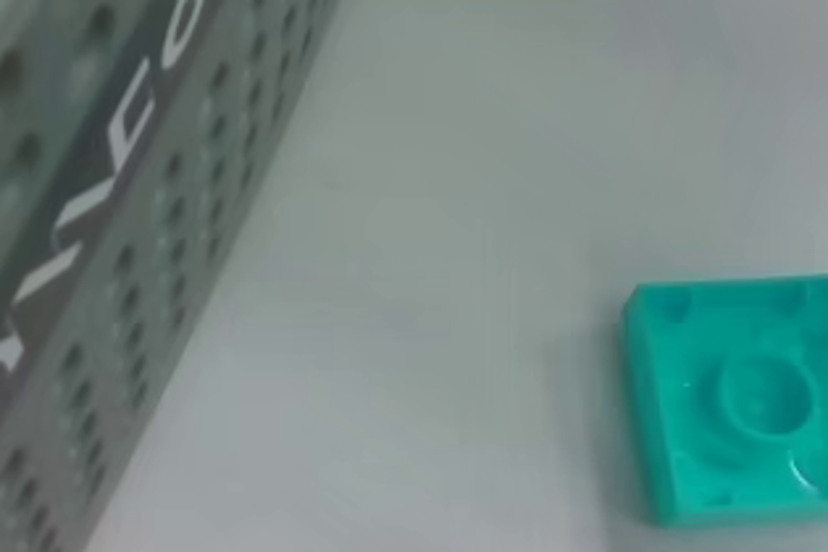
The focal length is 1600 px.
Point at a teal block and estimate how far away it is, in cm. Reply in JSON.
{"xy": [763, 400], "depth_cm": 21.5}
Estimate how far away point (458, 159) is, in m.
0.234
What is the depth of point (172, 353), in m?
0.196
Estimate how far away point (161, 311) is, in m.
0.171
